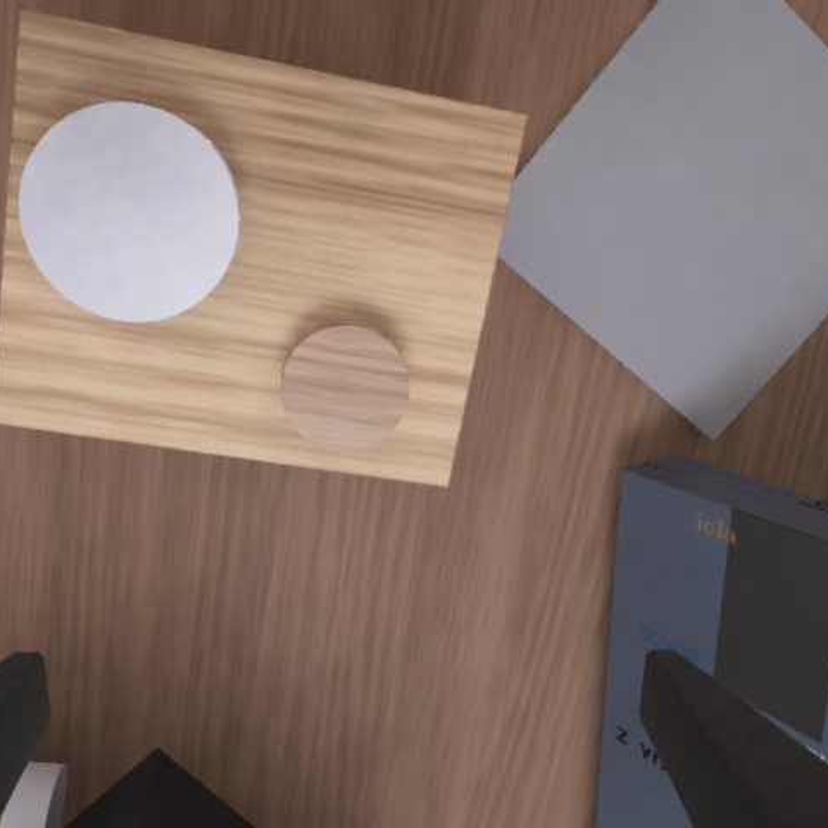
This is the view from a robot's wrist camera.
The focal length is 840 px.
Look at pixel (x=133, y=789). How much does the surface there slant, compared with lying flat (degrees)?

90

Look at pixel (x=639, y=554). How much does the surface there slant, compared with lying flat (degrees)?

63

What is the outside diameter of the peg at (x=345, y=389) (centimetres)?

3

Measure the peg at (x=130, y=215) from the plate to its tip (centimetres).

1

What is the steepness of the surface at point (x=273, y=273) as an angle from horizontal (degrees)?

0

